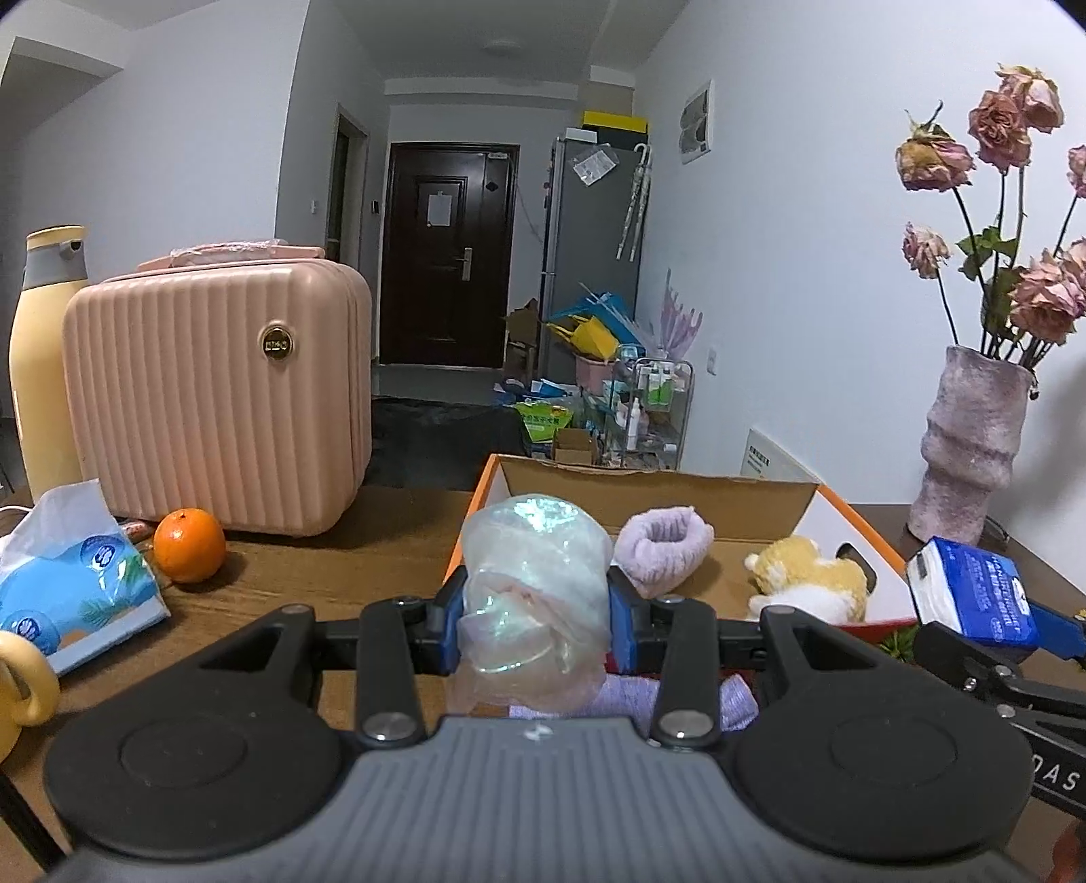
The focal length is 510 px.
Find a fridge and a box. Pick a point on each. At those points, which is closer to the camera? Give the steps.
Fridge: at (586, 219), depth: about 270.1 cm
Box: at (575, 445), depth: about 222.4 cm
Depths: 222.4 < 270.1
Answer: box
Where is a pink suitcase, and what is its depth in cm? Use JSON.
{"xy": [220, 384], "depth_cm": 34.3}
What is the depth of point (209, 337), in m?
0.328
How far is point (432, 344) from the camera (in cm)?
464.6
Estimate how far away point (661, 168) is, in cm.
238.8
